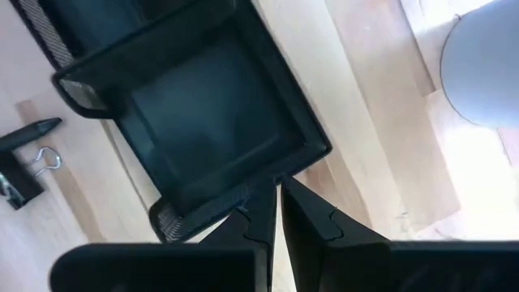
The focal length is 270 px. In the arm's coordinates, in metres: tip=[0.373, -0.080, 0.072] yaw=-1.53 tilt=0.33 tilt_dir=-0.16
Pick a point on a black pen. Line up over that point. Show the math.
Black pen: at (27, 134)
Where the gripper would land: (266, 168)
Error right in the picture: about -0.151 m
Error up in the picture: about 0.024 m
Picture right, in the arm's axes = (cos(yaw), sin(yaw)) = (cos(-1.53), sin(-1.53)) = (0.041, -0.999)
Picture up, in the arm's axes = (-sin(yaw), cos(yaw)) = (0.999, 0.041)
Move = error right * picture right + error up * picture up = -0.151 * (0.041, -0.999) + 0.024 * (0.999, 0.041) = (0.018, 0.152) m
Target = tip + move = (0.373, -0.080) + (0.018, 0.152) = (0.391, 0.072) m
Distance to move = sqrt(0.018^2 + 0.152^2) = 0.153 m
Already lined up (within 0.02 m)? 0.153 >= 0.02, so no
